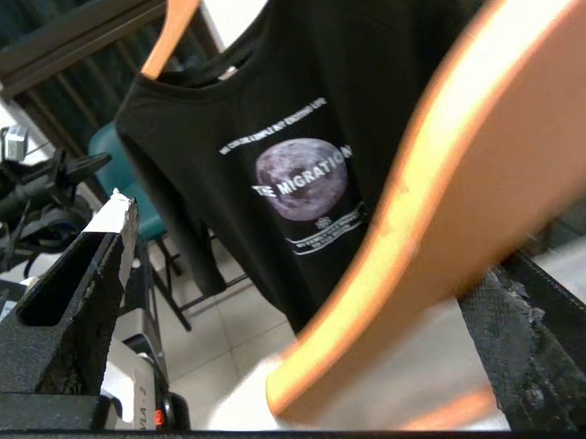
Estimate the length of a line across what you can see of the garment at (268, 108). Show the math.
Real size ~ 28.7 cm
Edges: (191, 71), (388, 167)
Apparent size = sqrt((388 - 191)**2 + (167 - 71)**2) = 219 px
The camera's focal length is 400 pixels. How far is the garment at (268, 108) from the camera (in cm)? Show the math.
Depth = focal length * real size / apparent size = 400 * 28.7 / 219 = 52.4 cm
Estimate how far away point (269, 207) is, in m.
0.558
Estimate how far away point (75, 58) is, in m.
1.420
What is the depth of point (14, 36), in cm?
133.9
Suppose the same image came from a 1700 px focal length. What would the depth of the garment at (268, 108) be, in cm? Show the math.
Depth = focal length * real size / apparent size = 1700 * 28.7 / 219 = 222.8 cm
